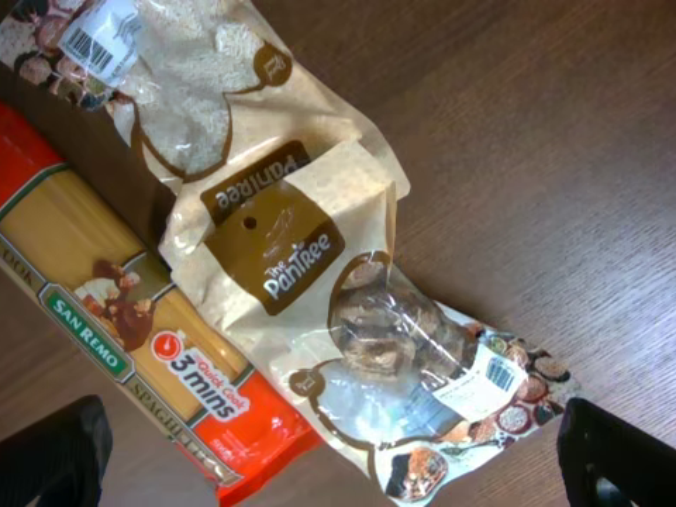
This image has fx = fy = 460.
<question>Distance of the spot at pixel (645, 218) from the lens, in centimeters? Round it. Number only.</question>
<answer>28</answer>
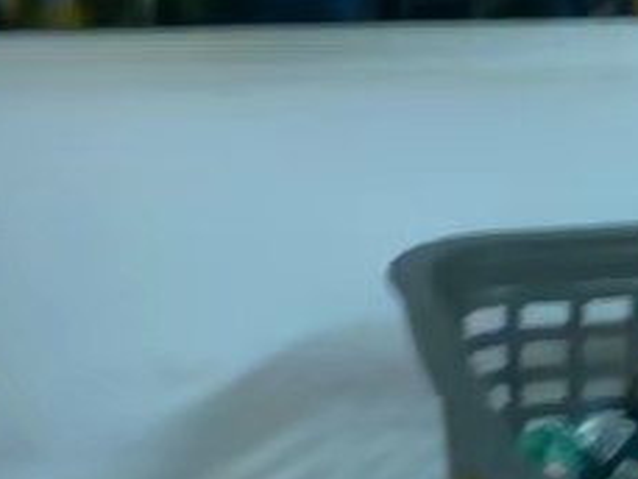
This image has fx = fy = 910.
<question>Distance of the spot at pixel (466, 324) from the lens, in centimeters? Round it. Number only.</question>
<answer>48</answer>
